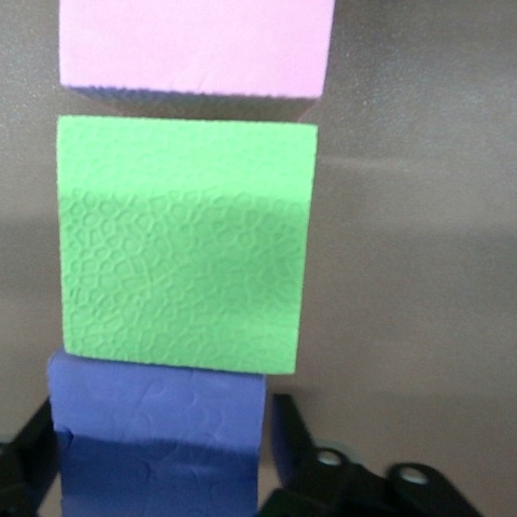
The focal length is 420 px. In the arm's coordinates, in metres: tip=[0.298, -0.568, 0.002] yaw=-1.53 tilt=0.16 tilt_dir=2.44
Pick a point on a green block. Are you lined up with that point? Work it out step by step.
Green block: at (185, 242)
Where the gripper would land: (172, 420)
Error right in the picture ~ 0.014 m
Error up in the picture ~ 0.078 m
Picture right, in the arm's axes = (cos(yaw), sin(yaw)) = (cos(-1.53), sin(-1.53)) = (0.041, -0.999)
Picture up, in the arm's axes = (-sin(yaw), cos(yaw)) = (0.999, 0.041)
Move = error right * picture right + error up * picture up = 0.014 * (0.041, -0.999) + 0.078 * (0.999, 0.041) = (0.078, -0.011) m
Target = tip + move = (0.298, -0.568) + (0.078, -0.011) = (0.376, -0.579) m
Length of the move = sqrt(0.078**2 + (-0.011)**2) = 0.079 m
Lined up (within 0.02 m)? 0.079 >= 0.02, so no
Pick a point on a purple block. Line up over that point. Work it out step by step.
Purple block: at (157, 432)
Where the gripper would land: (172, 420)
Error right in the picture ~ 0.005 m (as if seen from straight overhead; perspective puts the point's pixel left of the landing spot)
Error up in the picture ~ 0.027 m (as if seen from straight overhead; perspective puts the point's pixel below the landing spot)
Picture right, in the arm's axes = (cos(yaw), sin(yaw)) = (cos(-1.53), sin(-1.53)) = (0.041, -0.999)
Picture up, in the arm's axes = (-sin(yaw), cos(yaw)) = (0.999, 0.041)
Move = error right * picture right + error up * picture up = 0.005 * (0.041, -0.999) + 0.027 * (0.999, 0.041) = (0.027, -0.004) m
Target = tip + move = (0.298, -0.568) + (0.027, -0.004) = (0.325, -0.572) m
Length of the move = sqrt(0.027**2 + (-0.004)**2) = 0.027 m
Lined up to begin with (within 0.02 m)? 0.027 >= 0.02, so no
